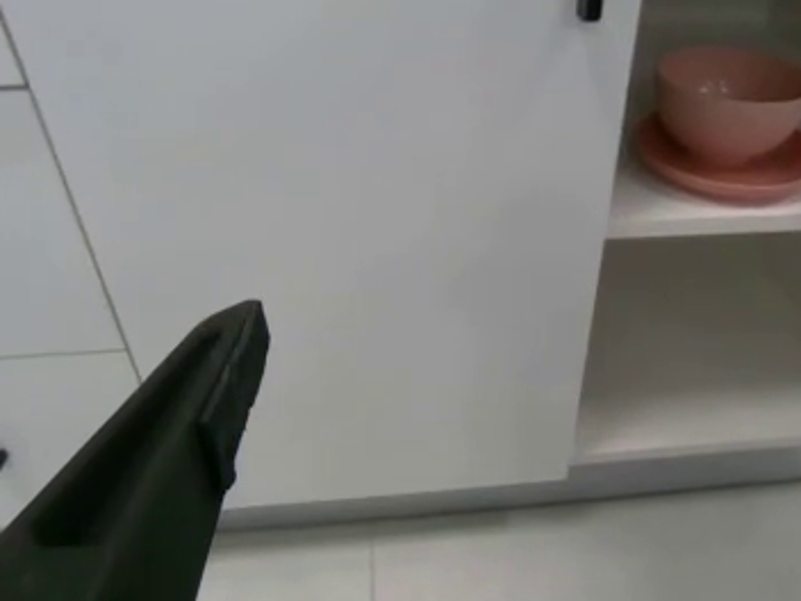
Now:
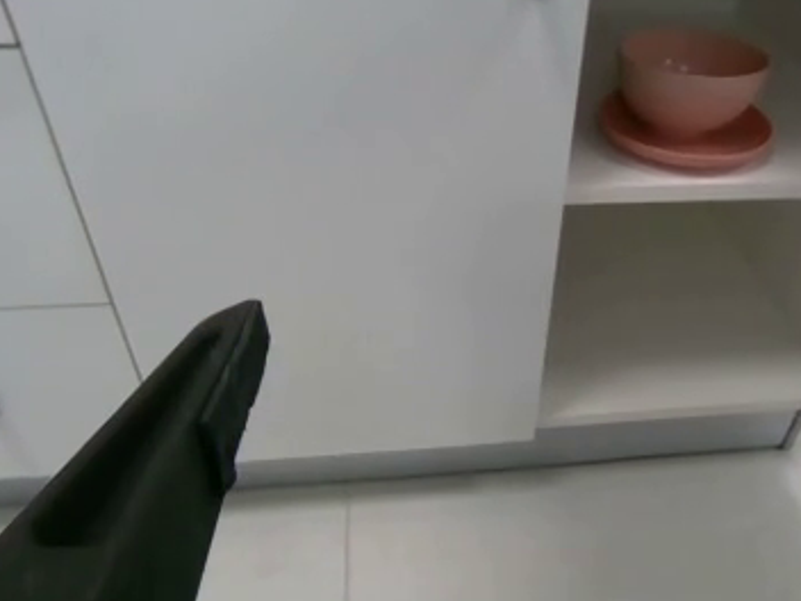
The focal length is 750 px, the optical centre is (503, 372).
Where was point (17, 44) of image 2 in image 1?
[24, 84]
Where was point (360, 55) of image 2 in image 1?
[393, 91]
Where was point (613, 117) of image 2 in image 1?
[651, 144]
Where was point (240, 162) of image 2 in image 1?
[263, 204]
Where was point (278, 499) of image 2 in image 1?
[299, 540]
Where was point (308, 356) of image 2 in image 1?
[333, 400]
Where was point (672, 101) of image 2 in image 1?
[714, 127]
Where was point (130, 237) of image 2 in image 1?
[147, 283]
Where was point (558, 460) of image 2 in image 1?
[589, 495]
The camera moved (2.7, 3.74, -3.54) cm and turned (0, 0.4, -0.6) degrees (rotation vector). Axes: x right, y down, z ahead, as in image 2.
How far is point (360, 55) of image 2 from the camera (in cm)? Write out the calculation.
In image 1: (393, 91)
Lens distortion: small
Without the rotation = (393, 91) rotated by (0, -0.4, 0.6) degrees = (391, 90)
Disparity in y = 90 - 55 = 35 px
Pixels from centre = 90 - 372 = -282 px
Depth = (focal length × move down - pixels from centre × move ahead) / disparity = (750 × 3.74 - (-282) × (-3.54)) / 35 = (2805 - 998.28) / 35 = 1806.72 / 35 = 51.6 cm
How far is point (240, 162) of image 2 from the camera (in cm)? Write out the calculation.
In image 1: (263, 204)
Lens distortion: small
Without the rotation = (263, 204) rotated by (0, -0.4, 0.6) degrees = (259, 201)
Disparity in y = 201 - 162 = 39 px
Pixels from centre = 201 - 372 = -171 px
Depth = (focal length × move down - pixels from centre × move ahead) / disparity = (750 × 3.74 - (-171) × (-3.54)) / 39 = (2805 - 605.34) / 39 = 2199.66 / 39 = 56.4 cm
